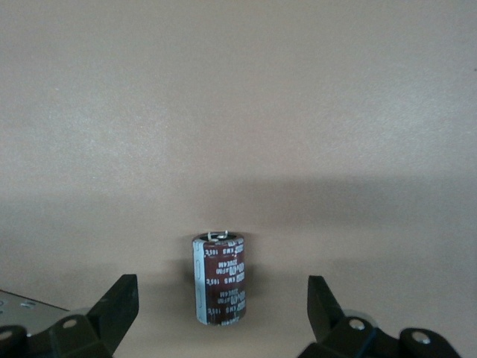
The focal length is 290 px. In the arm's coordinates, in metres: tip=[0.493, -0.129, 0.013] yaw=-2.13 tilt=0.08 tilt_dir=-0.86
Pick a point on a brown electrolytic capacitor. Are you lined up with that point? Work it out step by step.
Brown electrolytic capacitor: pixel (221, 280)
Where the gripper would land: (222, 291)
Offset right in the image ≈ 0.000 m
Offset up in the image ≈ 0.009 m
Image right, in the arm's axes = (cos(yaw), sin(yaw)) = (cos(-2.13), sin(-2.13)) = (-0.531, -0.848)
Image up, in the arm's axes = (-sin(yaw), cos(yaw)) = (0.848, -0.531)
Move = offset right × image right + offset up × image up = 0.000 × (-0.531, -0.848) + 0.009 × (0.848, -0.531) = (0.008, -0.005) m
Goal = tip + move = (0.493, -0.129) + (0.008, -0.005) = (0.501, -0.134) m
Distance to move = √(0.008² + (-0.005)²) = 0.009 m
Lined up (within 0.02 m)? 0.009 < 0.02, so yes
